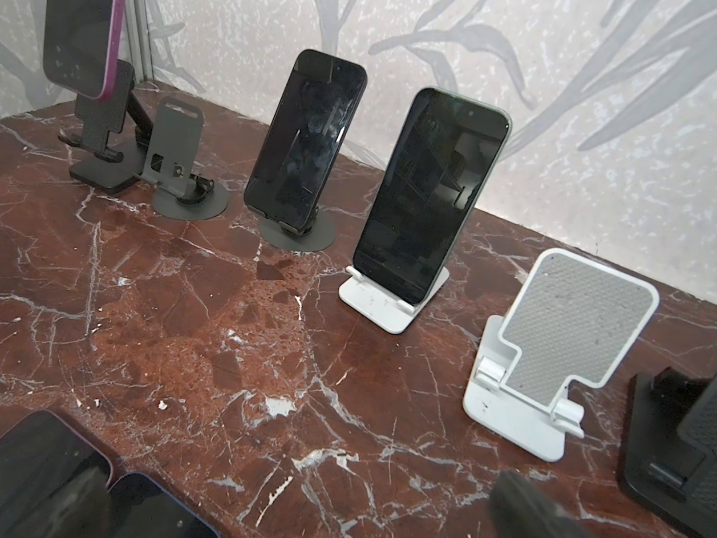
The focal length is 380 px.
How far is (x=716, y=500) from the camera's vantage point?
0.254 m

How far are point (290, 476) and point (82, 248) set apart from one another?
0.886ft

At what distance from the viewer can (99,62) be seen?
0.752 feet

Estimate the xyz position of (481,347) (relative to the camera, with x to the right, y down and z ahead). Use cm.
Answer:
(9.7, 6.0, 33.8)

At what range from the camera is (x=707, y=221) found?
47.9 cm

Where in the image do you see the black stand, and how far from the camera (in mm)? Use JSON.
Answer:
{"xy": [102, 124], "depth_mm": 374}

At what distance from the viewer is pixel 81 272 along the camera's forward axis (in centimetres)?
30.2

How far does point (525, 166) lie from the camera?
52.3 centimetres

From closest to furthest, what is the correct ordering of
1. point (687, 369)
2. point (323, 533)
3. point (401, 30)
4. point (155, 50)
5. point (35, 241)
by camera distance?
point (323, 533), point (35, 241), point (687, 369), point (401, 30), point (155, 50)

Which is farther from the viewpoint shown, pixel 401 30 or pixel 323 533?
pixel 401 30

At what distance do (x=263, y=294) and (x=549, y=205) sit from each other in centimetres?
38.8

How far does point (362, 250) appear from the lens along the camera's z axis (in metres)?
0.336

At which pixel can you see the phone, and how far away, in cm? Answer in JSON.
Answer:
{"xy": [77, 12], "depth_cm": 22.6}

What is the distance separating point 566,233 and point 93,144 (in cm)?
57.4

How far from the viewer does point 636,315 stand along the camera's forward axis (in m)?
0.262

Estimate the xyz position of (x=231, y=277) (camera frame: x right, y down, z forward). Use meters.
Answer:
(-0.118, 0.007, 0.339)

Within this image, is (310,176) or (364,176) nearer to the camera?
(310,176)

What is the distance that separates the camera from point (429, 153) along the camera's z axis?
0.975 feet

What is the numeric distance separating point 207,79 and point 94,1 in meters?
0.472
